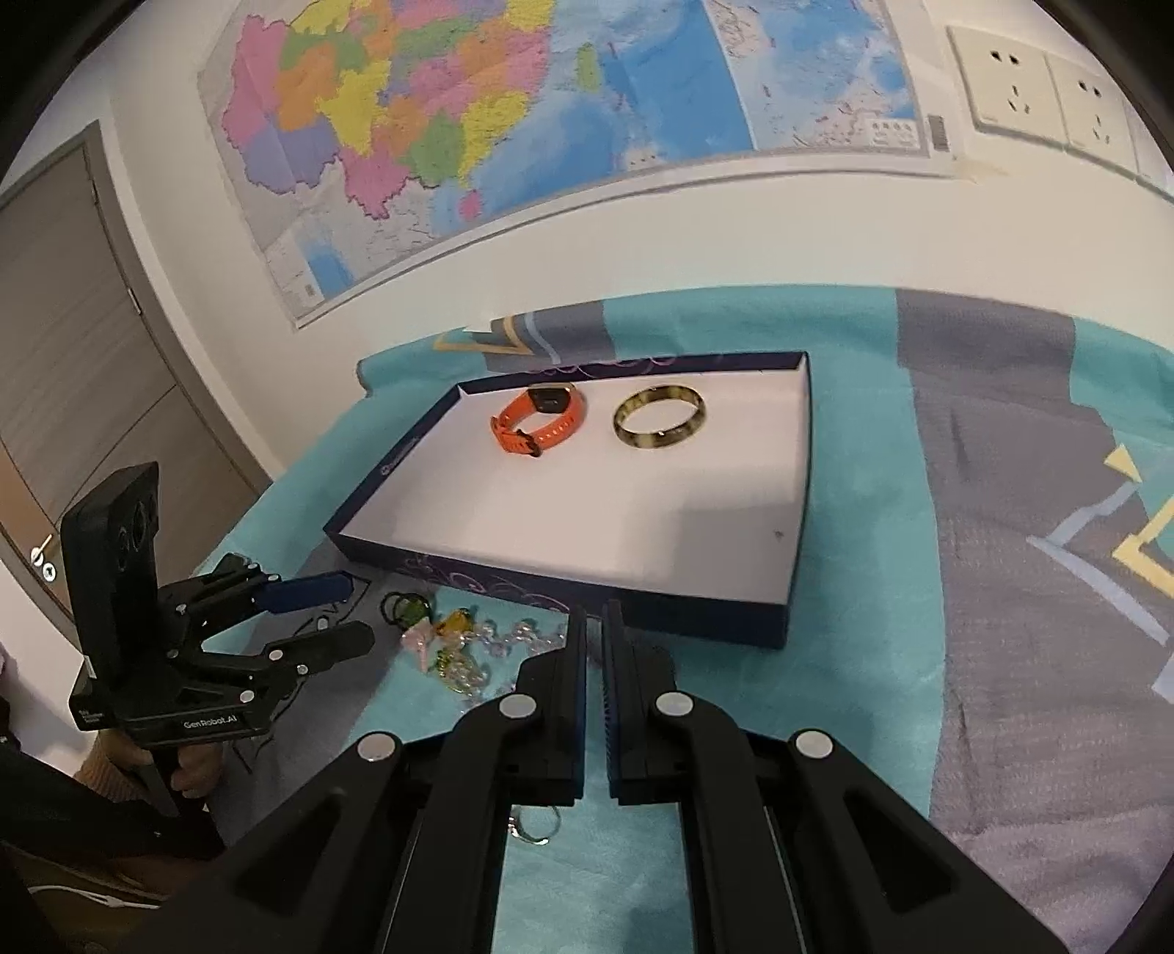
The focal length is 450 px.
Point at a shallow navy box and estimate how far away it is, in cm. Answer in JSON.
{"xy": [690, 531], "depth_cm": 22.0}
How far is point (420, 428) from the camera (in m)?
0.361
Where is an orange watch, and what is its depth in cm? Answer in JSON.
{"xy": [552, 398], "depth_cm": 33.5}
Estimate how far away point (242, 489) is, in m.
1.172
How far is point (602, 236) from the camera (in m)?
0.350
